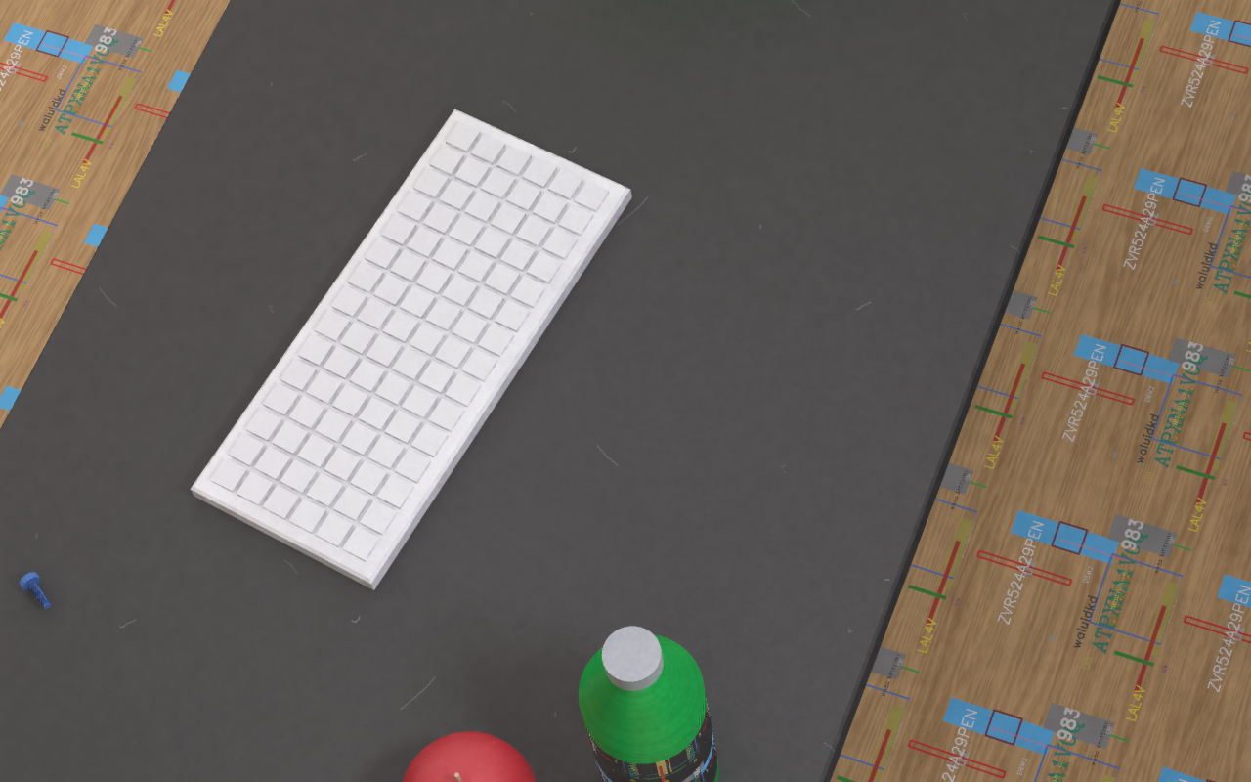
measured depth of the bolt near 32,586	5.3 feet
the bottle near 647,711–pixel 955,157 distance	1.6 feet
nearest to cam (the keyboard near 411,348|the bottle near 647,711)	the bottle
pixel 1093,333/pixel 955,157 closer to camera	pixel 955,157
range to pixel 470,439	5.3 feet
